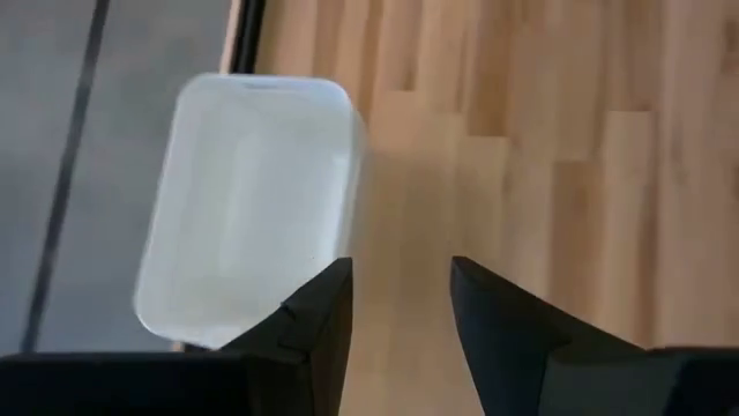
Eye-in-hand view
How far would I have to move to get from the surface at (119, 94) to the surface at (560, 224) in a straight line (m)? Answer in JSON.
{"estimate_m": 1.93}

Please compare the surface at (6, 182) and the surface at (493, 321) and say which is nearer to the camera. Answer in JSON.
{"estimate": "surface at (493, 321)"}

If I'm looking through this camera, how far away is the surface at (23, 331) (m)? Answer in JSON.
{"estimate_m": 1.60}

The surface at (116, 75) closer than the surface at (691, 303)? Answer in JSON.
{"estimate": false}

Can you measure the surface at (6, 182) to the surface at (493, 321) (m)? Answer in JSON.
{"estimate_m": 2.40}

